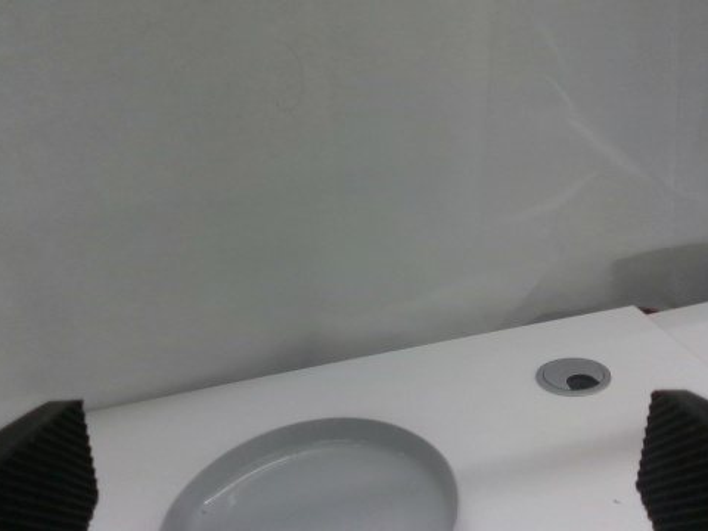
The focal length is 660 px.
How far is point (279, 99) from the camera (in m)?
0.558
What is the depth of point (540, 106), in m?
0.603
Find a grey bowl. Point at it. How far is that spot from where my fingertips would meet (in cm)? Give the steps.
Where the fingertips would meet: at (376, 448), depth ~ 11.9 cm
Grey bowl: at (314, 472), depth ~ 47.1 cm
Forward = object depth - fingertip depth = 47.1 - 11.9 = 35.2 cm
Right of the fingertips ~ -2.2 cm
Down from the fingertips ~ 11.2 cm
Total distance = sqrt(forward**2 + right**2 + down**2) = sqrt(35.2**2 + (-2.2)**2 + 11.2**2) = 37.0 cm
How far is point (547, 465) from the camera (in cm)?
44.0
